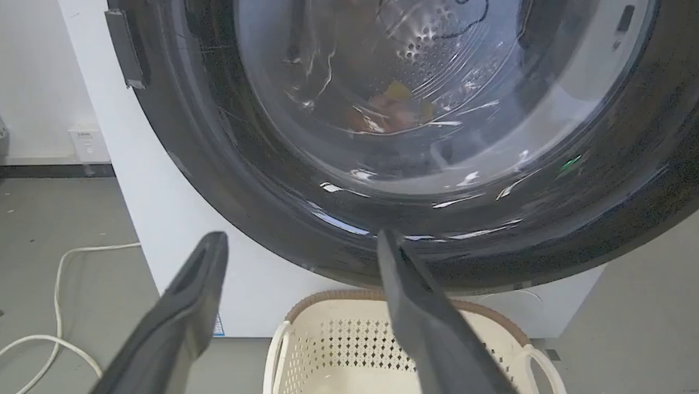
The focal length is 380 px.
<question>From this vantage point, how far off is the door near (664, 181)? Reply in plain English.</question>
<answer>About 14.1 inches.</answer>
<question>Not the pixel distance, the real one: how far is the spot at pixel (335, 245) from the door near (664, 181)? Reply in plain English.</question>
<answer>They're about 12.2 inches apart.</answer>
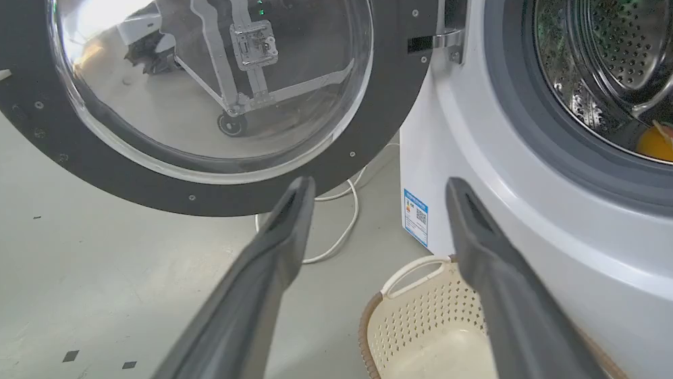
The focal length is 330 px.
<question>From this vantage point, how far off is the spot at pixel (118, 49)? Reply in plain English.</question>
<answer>About 11.7 inches.</answer>
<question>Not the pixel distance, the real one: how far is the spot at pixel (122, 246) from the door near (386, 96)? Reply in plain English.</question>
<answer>They're about 30.2 inches apart.</answer>
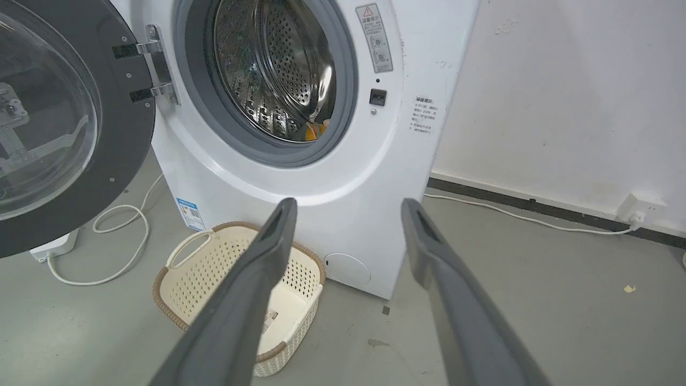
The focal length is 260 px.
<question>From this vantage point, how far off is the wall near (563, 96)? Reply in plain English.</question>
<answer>About 28.1 inches.</answer>
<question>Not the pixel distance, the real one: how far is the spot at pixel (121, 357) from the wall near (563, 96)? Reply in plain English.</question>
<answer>They're about 49.4 inches apart.</answer>
